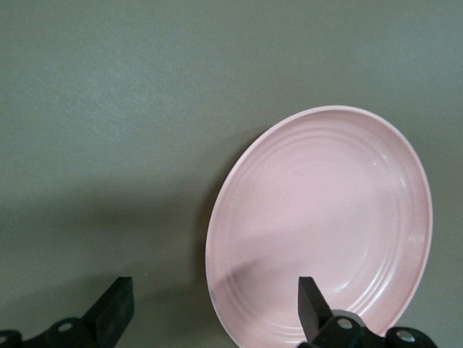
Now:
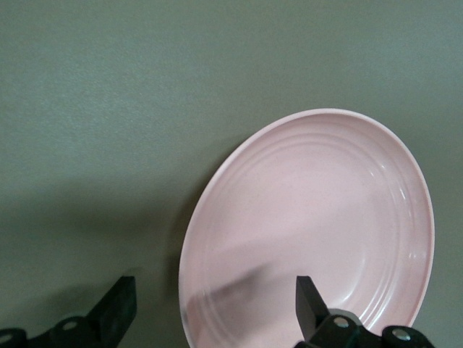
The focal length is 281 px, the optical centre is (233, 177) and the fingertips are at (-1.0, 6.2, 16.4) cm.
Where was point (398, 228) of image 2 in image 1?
[398, 216]
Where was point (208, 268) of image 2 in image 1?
[229, 255]
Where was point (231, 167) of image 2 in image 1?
[251, 156]
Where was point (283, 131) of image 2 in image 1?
[297, 125]
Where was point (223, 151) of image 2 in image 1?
[244, 141]
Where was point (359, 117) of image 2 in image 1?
[366, 114]
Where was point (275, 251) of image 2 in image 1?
[285, 241]
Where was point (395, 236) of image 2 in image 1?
[395, 223]
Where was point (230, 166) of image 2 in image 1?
[249, 155]
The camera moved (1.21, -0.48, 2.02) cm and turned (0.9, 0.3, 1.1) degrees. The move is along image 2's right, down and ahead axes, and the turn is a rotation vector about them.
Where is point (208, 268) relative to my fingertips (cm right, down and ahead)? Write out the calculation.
Same point in image 1: (229, 255)
Lens distortion: small
Without the rotation = (229, 255) rotated by (-0.9, -0.3, -1.1) degrees = (229, 260)
Shift in x = 229 - 208 = 21 px
Pixels from centre = 229 - 233 = -4 px
Depth = (focal length * move right - pixels from centre * move ahead) / shift = (281 * 1.21 - (-4) * 2.02) / 21 = (340.01 - (-8.08)) / 21 = 348.09 / 21 = 16.6 cm
Right of the camera = (x - centre x) * depth / focal length = (208 - 233) * 16.6 / 281 = -1.5 cm
Down from the camera = (y - centre y) * depth / focal length = (268 - 177) * 16.6 / 281 = 5.4 cm
Offset = (right, down, depth) - fingertips = (-1.5, 5.4, 16.6) - (-1.0, 6.2, 16.4) = (-0.5, -0.8, 0.2) cm
Between the fingers? yes
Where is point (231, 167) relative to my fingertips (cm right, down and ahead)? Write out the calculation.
Same point in image 1: (251, 156)
Lens distortion: small
Without the rotation = (251, 156) rotated by (-0.9, -0.3, -1.1) degrees = (249, 160)
Shift in x = 249 - 231 = 18 px
Pixels from centre = 249 - 233 = 16 px
Depth = (focal length * move right - pixels from centre * move ahead) / shift = (281 * 1.21 - 16 * 2.02) / 18 = (340.01 - 32.32) / 18 = 307.69 / 18 = 17.1 cm
Right of the camera = (x - centre x) * depth / focal length = (231 - 233) * 17.1 / 281 = -0.1 cm
Down from the camera = (y - centre y) * depth / focal length = (167 - 177) * 17.1 / 281 = -0.6 cm
Offset = (right, down, depth) - fingertips = (-0.1, -0.6, 17.1) - (-1.0, 6.2, 16.4) = (0.9, -6.8, 0.7) cm
Between the fingers? no
